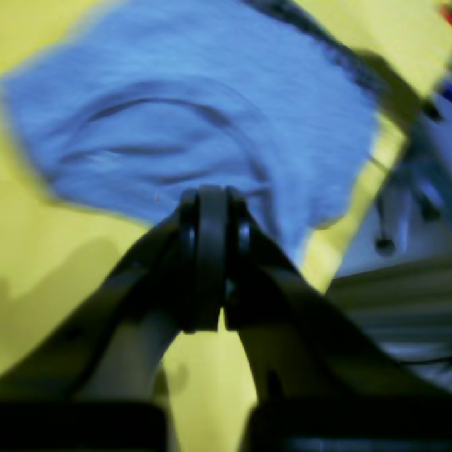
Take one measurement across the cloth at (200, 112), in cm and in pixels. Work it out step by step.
Physical size ≈ 30.8 cm
Edge pixels: (22, 65), (366, 157)
Size in the image = √((366 - 22)² + (157 - 65)²) = 356 px
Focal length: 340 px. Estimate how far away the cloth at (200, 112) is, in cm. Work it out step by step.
Distance from the camera = focal length × physical size / size in the image = 340 × 30.8 / 356 = 29.4 cm
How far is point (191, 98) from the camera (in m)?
0.269
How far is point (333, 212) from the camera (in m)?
0.306
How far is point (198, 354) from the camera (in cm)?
22.4
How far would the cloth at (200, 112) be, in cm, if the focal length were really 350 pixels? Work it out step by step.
Distance from the camera = focal length × physical size / size in the image = 350 × 30.8 / 356 = 30.3 cm
